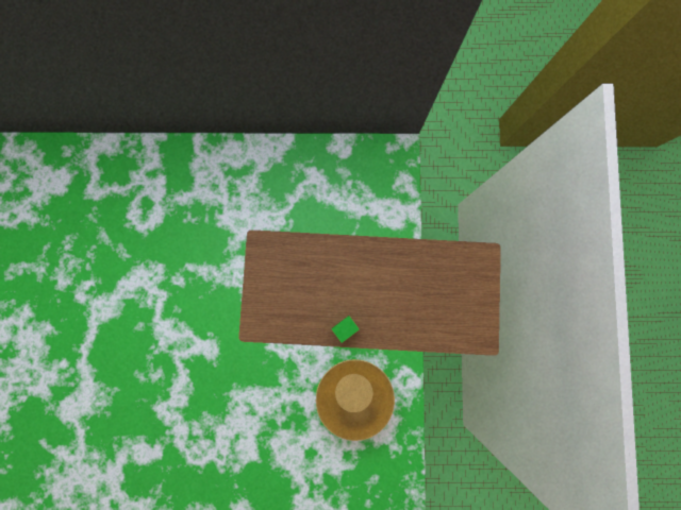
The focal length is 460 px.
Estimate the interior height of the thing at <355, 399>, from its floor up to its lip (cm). 7.7
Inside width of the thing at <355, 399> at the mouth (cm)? 17.1
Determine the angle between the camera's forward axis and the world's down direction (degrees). 6
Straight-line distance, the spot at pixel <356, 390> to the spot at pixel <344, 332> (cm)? 15.0
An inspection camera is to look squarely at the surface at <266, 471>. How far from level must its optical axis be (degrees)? 90
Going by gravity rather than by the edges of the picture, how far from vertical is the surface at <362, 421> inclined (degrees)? 40
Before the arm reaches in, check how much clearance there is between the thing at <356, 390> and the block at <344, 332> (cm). 4.1
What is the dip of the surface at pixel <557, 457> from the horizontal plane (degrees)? 90
